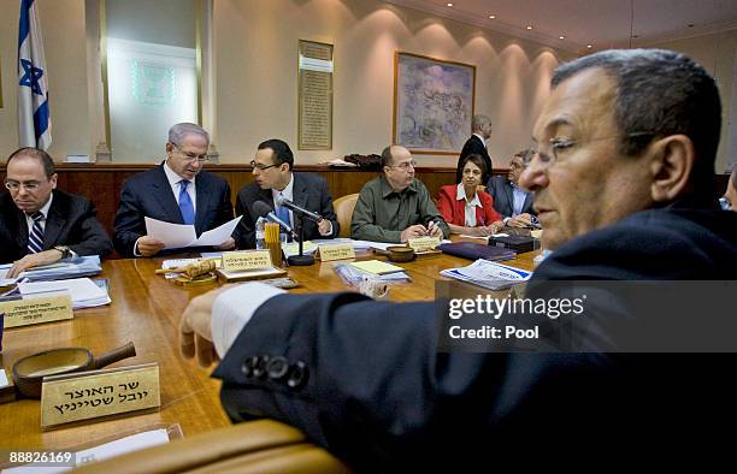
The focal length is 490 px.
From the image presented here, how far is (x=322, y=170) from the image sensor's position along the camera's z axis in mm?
5223

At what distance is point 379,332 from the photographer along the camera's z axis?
49 cm

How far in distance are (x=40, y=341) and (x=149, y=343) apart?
0.82 feet

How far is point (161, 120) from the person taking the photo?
4906 millimetres

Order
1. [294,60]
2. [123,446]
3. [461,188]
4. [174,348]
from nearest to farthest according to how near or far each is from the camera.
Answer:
[123,446] → [174,348] → [461,188] → [294,60]

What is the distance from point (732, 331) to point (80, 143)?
474 cm

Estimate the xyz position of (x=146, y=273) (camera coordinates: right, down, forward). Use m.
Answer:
(-0.81, 0.13, 1.79)

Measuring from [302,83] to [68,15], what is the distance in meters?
2.24

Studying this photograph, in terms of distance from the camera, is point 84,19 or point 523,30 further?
point 523,30

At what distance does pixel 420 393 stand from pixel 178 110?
517 cm

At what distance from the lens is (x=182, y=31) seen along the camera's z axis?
192 inches

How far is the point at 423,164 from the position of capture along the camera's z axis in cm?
661

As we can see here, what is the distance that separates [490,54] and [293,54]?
3205 mm

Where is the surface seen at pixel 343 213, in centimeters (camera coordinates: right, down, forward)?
(-16, -16, 328)

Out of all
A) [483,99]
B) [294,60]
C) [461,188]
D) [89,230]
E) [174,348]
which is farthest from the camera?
[483,99]

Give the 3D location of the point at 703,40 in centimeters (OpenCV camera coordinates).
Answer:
(492, -289, 720)

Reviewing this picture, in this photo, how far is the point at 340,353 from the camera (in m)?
0.49

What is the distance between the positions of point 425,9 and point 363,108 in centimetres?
158

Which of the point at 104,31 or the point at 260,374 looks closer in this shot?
the point at 260,374

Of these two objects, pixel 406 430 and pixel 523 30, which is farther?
pixel 523 30

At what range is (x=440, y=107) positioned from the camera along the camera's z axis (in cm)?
666

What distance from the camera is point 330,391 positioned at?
472 mm

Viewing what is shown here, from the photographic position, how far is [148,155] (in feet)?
16.0
